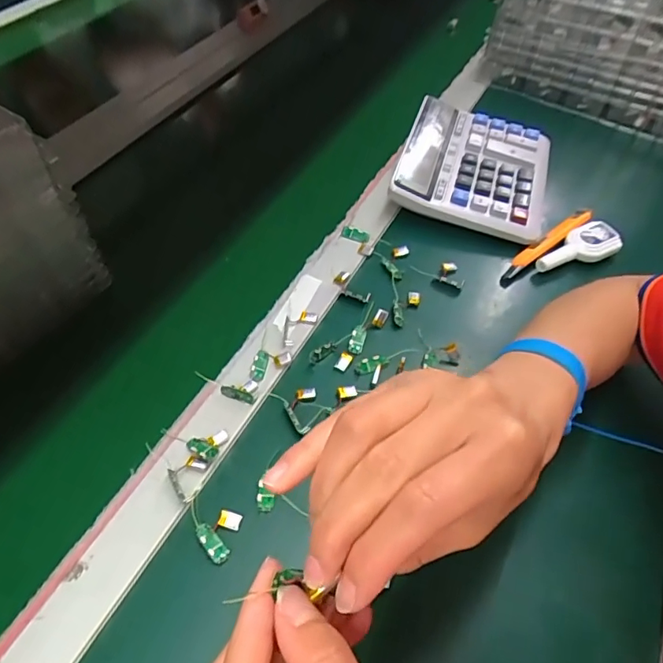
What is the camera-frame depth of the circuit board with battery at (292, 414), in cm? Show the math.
Opposite edges: (268, 394), (315, 419)
Physical size across the line of sight ≈ 4.1 cm
Apparent size = sqrt((315 - 268)^2 + (419 - 394)^2) = 53 px
Focal length ≈ 520 px
Distance = focal length * physical size / apparent size = 520 * 4.1 / 53 = 40.2 cm
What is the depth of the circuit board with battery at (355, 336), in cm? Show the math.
Opposite edges: (372, 302), (338, 371)
Physical size across the line of sight ≈ 6.6 cm
Apparent size = sqrt((372 - 338)^2 + (371 - 302)^2) = 77 px
Distance = focal length * physical size / apparent size = 520 * 6.6 / 77 = 44.6 cm
